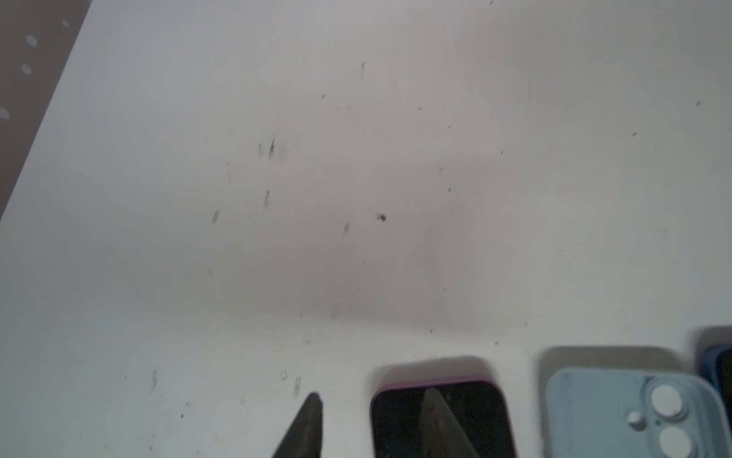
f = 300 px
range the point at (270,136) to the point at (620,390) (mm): 261
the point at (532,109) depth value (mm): 202
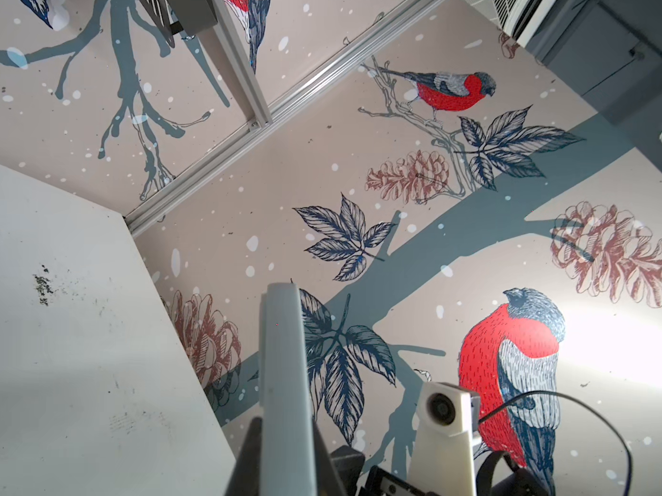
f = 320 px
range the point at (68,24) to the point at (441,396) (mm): 602
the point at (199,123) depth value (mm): 668
